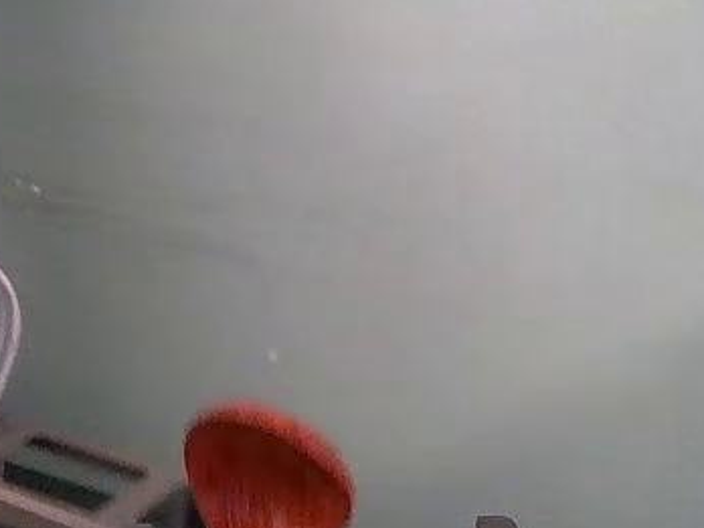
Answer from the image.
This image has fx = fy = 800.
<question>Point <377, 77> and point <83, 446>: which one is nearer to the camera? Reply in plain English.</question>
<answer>It's point <83, 446>.</answer>
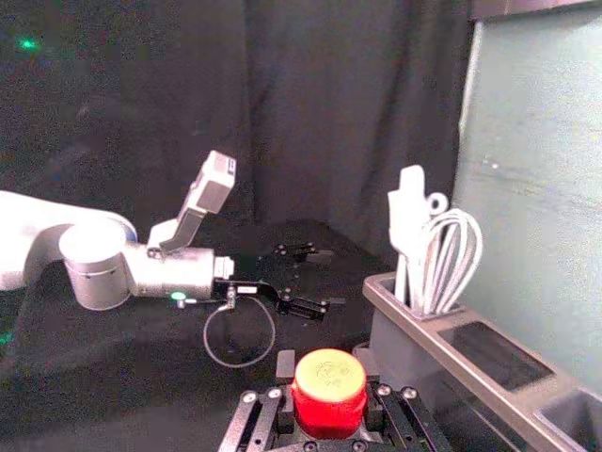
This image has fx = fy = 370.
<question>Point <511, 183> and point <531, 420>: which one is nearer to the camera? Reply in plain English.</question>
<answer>It's point <531, 420>.</answer>
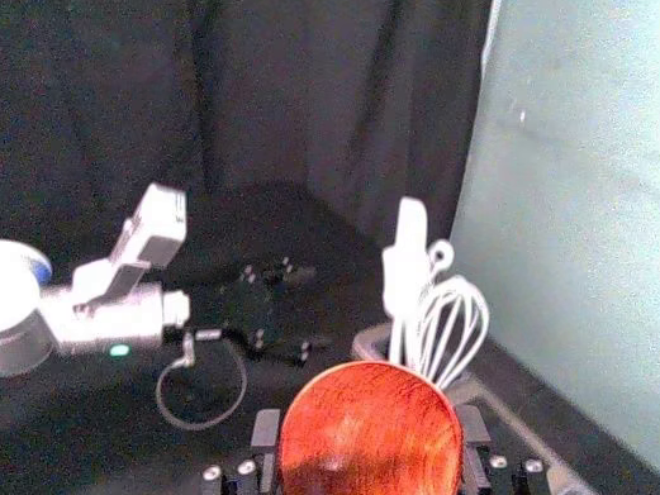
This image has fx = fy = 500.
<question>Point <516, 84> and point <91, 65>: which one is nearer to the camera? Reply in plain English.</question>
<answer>It's point <91, 65>.</answer>
